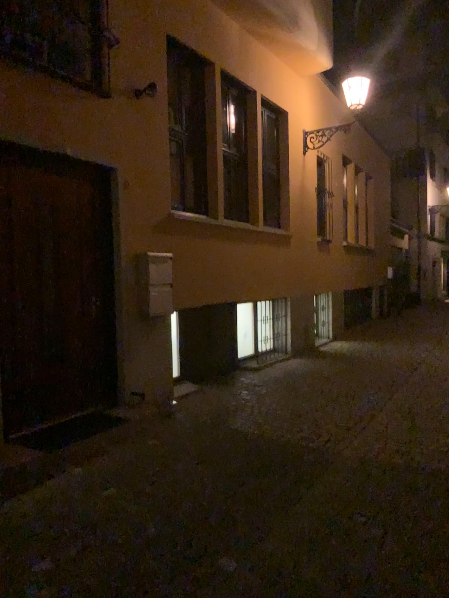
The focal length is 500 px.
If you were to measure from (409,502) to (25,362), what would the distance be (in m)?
3.11

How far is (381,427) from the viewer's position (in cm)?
462

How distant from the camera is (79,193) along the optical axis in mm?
4621

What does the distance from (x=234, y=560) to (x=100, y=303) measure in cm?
289

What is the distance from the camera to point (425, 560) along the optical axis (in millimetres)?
2533

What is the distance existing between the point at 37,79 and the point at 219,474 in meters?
3.42

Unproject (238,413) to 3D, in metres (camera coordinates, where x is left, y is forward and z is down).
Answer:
(-0.15, 4.96, 1.21)

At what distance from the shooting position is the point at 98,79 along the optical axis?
462 cm

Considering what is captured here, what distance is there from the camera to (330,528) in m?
2.88

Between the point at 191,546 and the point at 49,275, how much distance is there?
8.62ft

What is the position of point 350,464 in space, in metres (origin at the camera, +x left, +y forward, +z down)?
(-0.97, 3.81, 1.32)

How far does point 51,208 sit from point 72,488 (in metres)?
2.36

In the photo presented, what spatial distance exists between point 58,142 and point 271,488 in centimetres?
328

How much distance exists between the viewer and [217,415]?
4871mm

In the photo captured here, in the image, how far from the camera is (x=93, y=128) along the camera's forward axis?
4625 mm

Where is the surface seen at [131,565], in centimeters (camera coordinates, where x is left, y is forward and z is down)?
(47, 253, 139)

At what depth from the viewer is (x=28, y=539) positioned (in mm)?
2689

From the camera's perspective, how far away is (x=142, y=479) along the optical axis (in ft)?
11.4
